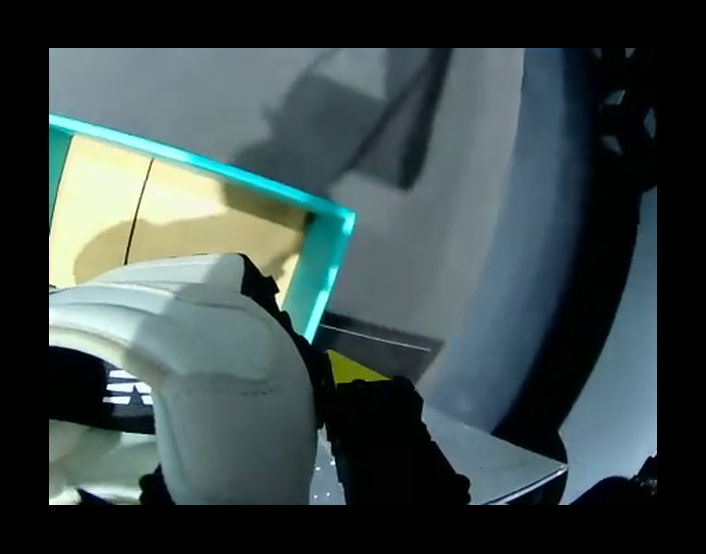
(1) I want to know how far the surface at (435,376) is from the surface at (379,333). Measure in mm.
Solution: 148
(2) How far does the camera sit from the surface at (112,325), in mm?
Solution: 63
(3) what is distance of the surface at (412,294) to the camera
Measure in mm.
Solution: 412
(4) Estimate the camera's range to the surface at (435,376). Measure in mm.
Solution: 468
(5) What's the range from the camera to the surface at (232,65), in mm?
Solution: 269
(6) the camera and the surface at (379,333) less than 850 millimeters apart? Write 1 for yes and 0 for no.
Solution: 1
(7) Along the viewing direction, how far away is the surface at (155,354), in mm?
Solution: 62
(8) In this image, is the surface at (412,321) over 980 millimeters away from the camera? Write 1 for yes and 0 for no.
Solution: 0
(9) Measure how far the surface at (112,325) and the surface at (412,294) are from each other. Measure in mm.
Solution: 380
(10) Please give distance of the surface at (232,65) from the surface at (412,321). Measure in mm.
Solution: 424
